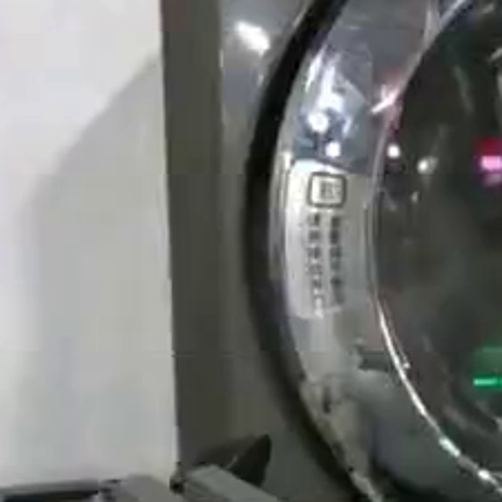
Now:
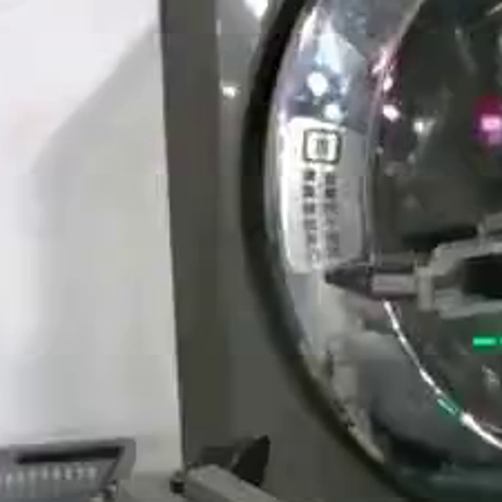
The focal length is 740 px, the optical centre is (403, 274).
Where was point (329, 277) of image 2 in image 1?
[331, 321]
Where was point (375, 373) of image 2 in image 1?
[375, 412]
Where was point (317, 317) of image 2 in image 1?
[318, 357]
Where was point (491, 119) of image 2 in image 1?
[491, 159]
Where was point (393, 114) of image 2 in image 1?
[396, 156]
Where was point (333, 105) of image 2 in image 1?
[337, 149]
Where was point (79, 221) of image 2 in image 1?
[71, 257]
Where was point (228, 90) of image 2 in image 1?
[231, 132]
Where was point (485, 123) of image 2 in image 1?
[484, 163]
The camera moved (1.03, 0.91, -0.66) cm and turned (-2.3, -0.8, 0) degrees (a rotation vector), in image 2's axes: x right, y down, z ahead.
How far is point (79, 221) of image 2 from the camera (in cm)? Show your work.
Match in image 1: (71, 257)
Lens distortion: small
Without the rotation = (71, 257) rotated by (2.3, 0.8, 0) degrees = (83, 227)
Parallax in y = 227 − 221 = 6 px, too small to triangulate
Depth ≈ 116.1 cm
